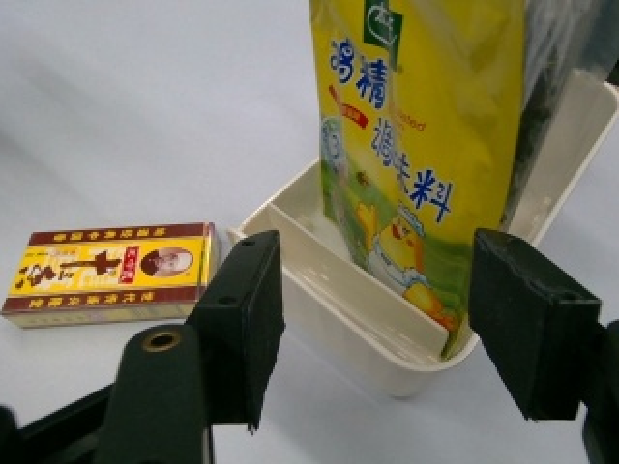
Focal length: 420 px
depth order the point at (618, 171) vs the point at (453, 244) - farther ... the point at (618, 171)
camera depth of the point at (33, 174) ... 13.8 inches
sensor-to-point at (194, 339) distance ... 2.7 inches
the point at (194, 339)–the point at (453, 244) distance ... 4.7 inches
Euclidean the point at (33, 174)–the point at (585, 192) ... 17.5 inches
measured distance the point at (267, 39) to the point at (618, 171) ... 14.3 inches
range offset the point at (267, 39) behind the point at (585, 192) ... 5.1 inches
